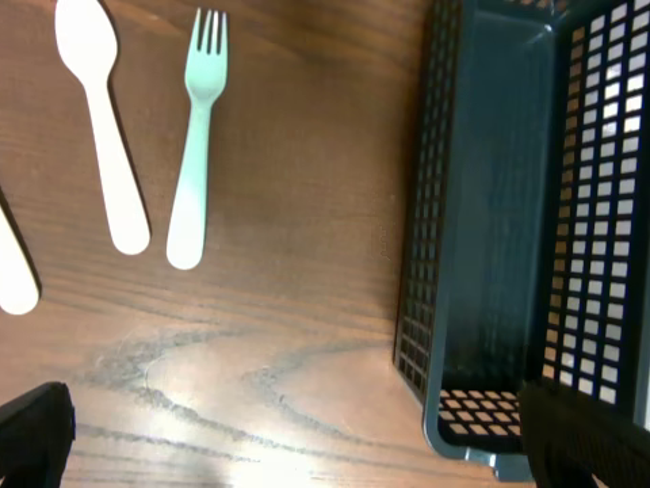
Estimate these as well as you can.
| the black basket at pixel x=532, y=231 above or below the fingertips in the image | Above |
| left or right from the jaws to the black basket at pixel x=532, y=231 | Right |
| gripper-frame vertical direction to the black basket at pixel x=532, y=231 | Down |
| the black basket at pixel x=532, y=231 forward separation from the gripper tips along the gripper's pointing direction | 0.220 m |
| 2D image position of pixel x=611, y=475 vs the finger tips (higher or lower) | Lower |
